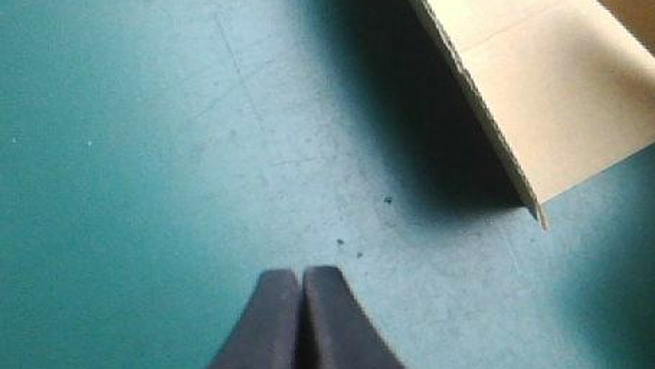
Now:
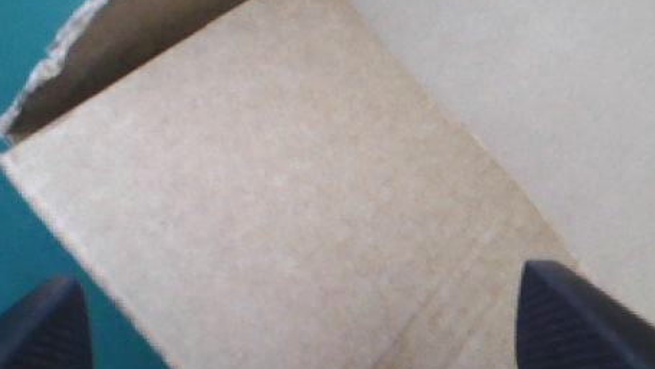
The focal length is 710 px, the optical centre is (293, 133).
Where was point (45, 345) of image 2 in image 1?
on the gripper
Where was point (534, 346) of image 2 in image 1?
on the gripper
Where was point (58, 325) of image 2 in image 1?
on the gripper
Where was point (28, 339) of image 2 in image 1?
on the gripper
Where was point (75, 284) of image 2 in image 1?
on the gripper
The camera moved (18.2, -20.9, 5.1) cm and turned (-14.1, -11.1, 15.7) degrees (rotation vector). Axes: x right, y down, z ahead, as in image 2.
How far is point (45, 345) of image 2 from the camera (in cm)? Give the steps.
In image 1: it moves with the camera, so can't triangulate
Estimated depth ≈ 10.1 cm
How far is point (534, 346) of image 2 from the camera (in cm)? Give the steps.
In image 1: it moves with the camera, so can't triangulate
Estimated depth ≈ 11.1 cm
